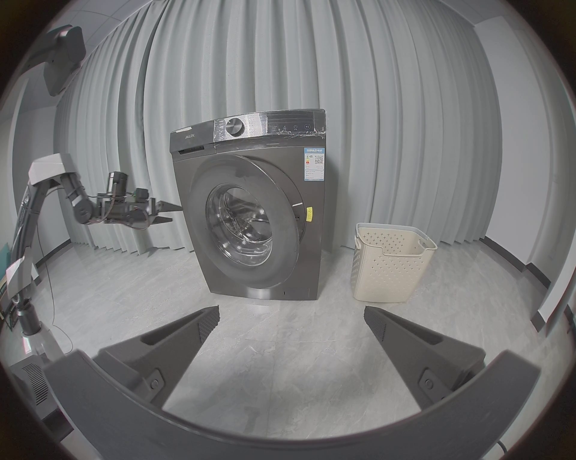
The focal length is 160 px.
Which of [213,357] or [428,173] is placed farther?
[428,173]

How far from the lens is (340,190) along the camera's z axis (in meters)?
0.989

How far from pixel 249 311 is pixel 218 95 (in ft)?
4.334

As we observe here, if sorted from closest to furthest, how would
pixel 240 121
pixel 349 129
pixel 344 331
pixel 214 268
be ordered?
pixel 240 121 → pixel 344 331 → pixel 214 268 → pixel 349 129

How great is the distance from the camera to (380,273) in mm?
641

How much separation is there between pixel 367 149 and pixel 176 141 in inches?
41.76

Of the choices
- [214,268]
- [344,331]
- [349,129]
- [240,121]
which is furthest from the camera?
[349,129]

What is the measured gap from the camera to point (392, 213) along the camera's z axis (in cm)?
105.3

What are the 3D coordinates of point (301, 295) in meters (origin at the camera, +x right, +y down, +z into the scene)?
(0.067, 0.331, 0.744)

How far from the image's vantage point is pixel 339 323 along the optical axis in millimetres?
637

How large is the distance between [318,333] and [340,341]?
0.105 meters

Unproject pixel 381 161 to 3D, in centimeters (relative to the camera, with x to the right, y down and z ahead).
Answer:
(63.8, -46.8, 92.4)

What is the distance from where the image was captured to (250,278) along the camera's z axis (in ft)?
1.818

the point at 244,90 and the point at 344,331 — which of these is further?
the point at 244,90

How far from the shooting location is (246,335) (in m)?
0.595

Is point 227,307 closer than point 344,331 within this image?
No

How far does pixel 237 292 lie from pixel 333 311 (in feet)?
1.659

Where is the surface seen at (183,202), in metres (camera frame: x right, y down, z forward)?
(-0.446, -0.116, 0.582)

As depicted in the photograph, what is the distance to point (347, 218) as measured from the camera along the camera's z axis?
1.119m

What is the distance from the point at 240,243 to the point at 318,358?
1.882 feet

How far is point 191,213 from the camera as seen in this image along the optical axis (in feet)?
1.828

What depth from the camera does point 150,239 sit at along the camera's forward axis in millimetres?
1168

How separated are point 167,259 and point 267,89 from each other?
1.498 meters
